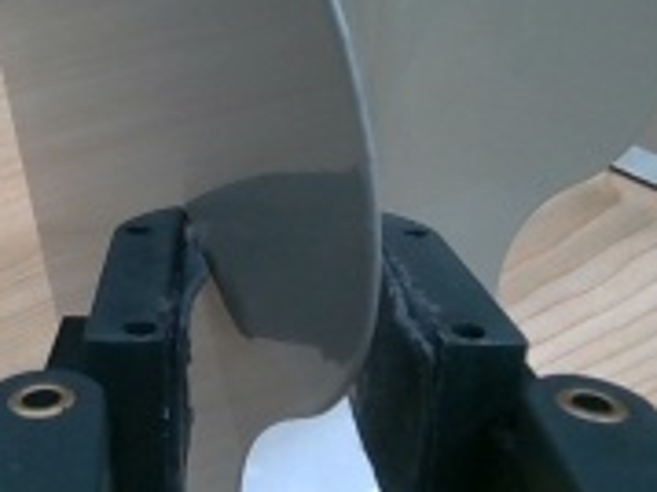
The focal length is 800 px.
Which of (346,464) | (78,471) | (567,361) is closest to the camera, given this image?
(78,471)

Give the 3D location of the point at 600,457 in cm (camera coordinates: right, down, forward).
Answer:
(2.1, 1.7, 6.7)

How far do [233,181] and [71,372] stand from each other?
0.033 metres

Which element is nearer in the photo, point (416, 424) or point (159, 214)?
point (416, 424)

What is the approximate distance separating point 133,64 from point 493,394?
62mm

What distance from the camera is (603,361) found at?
250mm

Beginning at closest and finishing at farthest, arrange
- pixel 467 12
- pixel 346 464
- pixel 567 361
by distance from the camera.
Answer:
pixel 467 12 → pixel 346 464 → pixel 567 361

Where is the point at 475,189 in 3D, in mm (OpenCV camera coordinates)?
(33, -13, 195)

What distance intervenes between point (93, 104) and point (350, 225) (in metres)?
0.065

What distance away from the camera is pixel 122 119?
0.388 ft

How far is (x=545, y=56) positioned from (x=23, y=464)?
0.491ft

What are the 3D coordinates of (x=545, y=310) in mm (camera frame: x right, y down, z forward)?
(66, 20, 266)

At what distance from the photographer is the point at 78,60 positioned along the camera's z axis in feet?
0.412

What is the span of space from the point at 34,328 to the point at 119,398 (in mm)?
185

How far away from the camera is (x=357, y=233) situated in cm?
8.3

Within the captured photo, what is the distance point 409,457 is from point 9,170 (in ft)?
0.895

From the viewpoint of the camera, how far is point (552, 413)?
0.073 meters

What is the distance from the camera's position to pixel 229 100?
89mm

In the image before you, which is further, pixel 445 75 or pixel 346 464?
pixel 346 464

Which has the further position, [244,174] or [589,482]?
[244,174]

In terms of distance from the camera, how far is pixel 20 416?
0.065 meters

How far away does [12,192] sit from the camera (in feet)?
0.985

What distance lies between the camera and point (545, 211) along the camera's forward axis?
0.308m
